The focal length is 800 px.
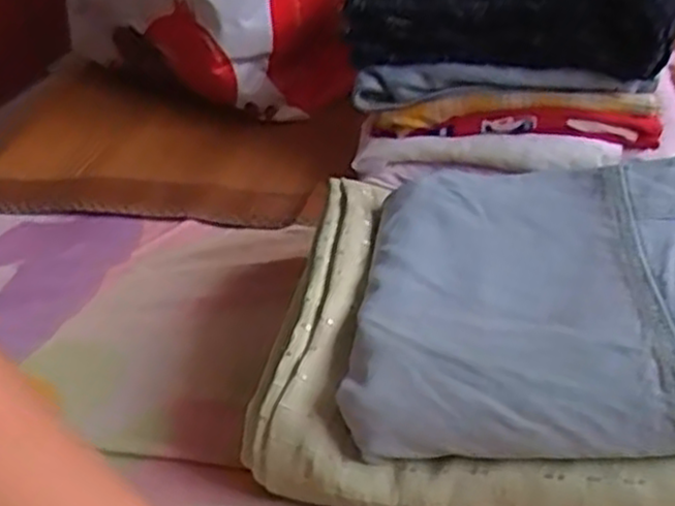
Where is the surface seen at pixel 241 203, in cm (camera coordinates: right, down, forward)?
(-9.1, -4.7, 76.9)

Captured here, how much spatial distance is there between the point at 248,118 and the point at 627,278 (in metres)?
0.516

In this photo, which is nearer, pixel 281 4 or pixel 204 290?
pixel 204 290

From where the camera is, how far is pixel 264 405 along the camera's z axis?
0.498 m

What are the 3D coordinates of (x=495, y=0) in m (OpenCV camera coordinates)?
(0.140, -0.223, 0.700)

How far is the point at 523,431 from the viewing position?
43.8cm

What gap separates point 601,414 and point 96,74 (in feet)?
2.574

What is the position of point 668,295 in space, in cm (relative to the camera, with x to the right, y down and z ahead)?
(19.4, 2.5, 46.0)

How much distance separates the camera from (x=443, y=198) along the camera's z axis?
0.576 m

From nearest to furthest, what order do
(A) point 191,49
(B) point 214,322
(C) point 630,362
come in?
(C) point 630,362
(B) point 214,322
(A) point 191,49

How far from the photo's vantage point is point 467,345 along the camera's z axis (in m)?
0.469

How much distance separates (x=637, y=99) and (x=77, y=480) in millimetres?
562

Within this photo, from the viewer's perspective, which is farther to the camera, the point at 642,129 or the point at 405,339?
the point at 642,129

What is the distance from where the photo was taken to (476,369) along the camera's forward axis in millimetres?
452

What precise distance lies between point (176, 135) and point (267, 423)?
1.721 ft

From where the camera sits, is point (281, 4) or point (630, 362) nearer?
point (630, 362)

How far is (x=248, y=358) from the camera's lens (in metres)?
0.622

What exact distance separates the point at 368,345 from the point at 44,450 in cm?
20.2

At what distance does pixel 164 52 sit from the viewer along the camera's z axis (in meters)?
0.907

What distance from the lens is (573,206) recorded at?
1.831 feet

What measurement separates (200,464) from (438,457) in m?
0.174

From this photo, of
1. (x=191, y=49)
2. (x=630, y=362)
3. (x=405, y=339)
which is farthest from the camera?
(x=191, y=49)

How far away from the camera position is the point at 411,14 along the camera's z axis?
70.3cm
